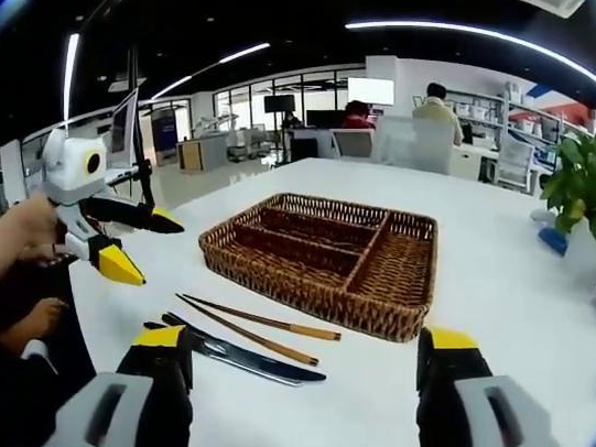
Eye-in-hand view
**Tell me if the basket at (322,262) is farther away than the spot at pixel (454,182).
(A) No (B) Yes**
A

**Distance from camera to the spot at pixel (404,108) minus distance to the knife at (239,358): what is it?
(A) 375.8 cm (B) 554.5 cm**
A

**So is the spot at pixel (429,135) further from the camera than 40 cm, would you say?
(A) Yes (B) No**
A

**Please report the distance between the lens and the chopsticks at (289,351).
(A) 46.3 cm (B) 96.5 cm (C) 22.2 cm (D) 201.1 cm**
C

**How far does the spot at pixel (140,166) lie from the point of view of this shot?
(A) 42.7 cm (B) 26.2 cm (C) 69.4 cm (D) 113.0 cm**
C

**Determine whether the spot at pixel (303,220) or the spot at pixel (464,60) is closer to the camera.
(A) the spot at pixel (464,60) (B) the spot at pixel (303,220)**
B

